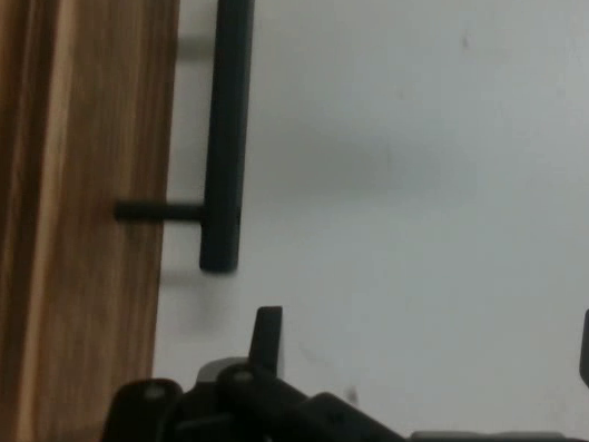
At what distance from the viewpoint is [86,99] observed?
276 millimetres

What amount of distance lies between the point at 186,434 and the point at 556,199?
274 millimetres

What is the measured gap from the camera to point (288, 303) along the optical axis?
0.360 metres

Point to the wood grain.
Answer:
(48,218)

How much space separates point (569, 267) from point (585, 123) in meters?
0.075

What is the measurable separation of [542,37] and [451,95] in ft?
0.184

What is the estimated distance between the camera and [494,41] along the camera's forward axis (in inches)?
14.11

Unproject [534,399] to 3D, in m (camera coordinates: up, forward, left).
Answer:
(-0.087, 0.330, -0.118)

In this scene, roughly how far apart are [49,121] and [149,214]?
0.070m

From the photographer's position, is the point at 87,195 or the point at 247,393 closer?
the point at 247,393

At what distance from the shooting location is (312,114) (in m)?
0.372

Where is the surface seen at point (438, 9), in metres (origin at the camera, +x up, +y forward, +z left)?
(0.116, 0.366, -0.079)

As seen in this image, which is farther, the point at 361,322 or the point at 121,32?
the point at 361,322

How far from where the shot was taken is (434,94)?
0.361 metres

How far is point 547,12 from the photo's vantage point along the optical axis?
1.165 feet

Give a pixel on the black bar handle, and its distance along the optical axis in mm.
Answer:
[226, 107], 298 mm

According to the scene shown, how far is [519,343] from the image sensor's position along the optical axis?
33.6cm

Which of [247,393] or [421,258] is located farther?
[421,258]

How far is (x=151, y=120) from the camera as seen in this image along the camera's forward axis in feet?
1.156
